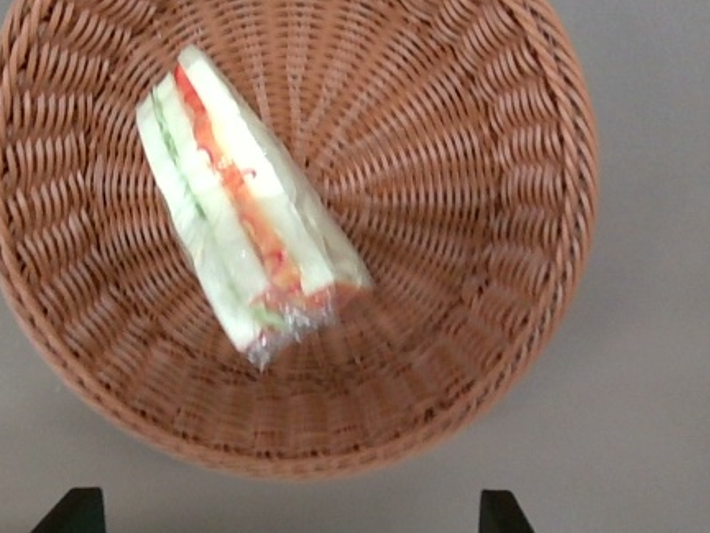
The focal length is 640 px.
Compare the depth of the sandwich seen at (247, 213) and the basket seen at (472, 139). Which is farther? The basket
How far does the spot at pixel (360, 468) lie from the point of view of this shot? Around 33.2 cm
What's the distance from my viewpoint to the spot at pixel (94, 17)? Around 29.6 cm
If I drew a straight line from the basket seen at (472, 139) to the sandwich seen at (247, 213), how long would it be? Around 13.9 cm
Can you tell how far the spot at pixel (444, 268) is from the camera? Around 35.2 cm
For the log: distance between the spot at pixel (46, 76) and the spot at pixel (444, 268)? Around 21.9 cm
